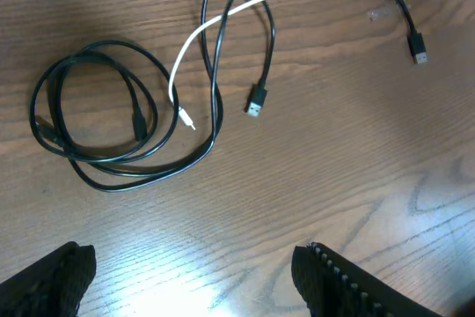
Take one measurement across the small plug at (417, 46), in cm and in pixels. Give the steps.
Physical size ~ 4.5 cm
Edges: (413, 30), (421, 62)
Size in pixels = sqrt((421 - 413)**2 + (62 - 30)**2) = 33 px
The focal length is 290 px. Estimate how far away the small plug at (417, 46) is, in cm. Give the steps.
Distance from the camera = focal length * physical size / size in pixels = 290 * 4.5 / 33 = 39.5 cm
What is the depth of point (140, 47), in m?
0.278
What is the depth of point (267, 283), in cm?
30.2
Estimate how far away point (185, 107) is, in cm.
28.8
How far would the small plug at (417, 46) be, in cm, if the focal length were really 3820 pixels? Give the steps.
Distance from the camera = focal length * physical size / size in pixels = 3820 * 4.5 / 33 = 520.9 cm
